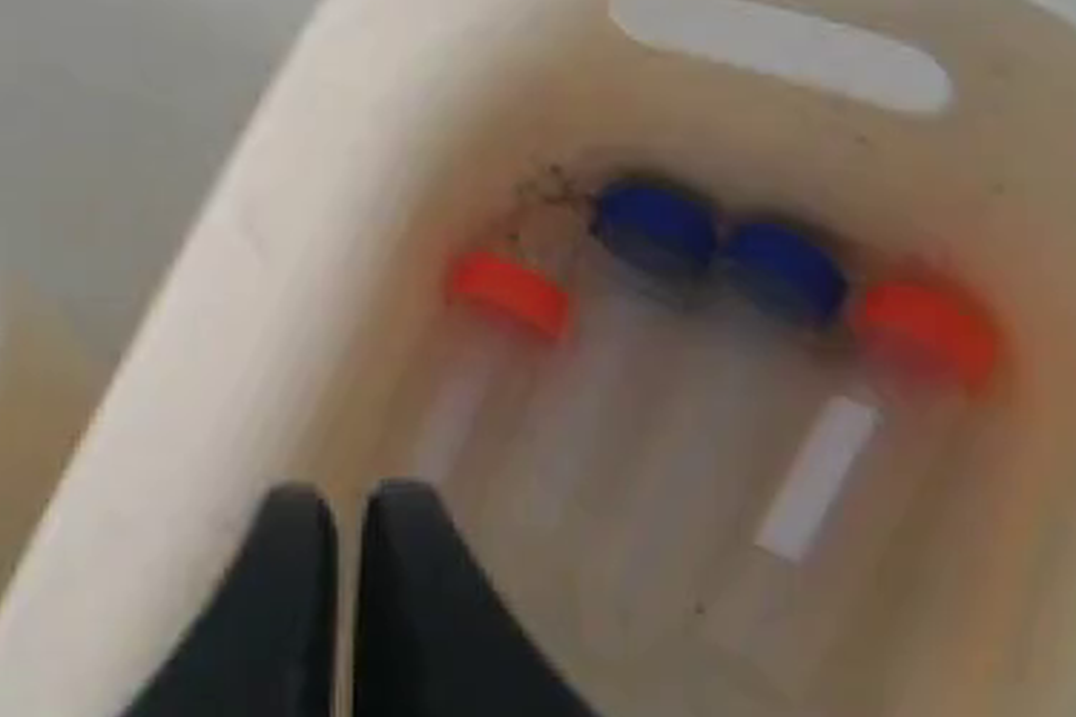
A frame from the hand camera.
[request] the blue cap at (773, 262) broader than 0.5 in
Format: JSON
[reply] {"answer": true}
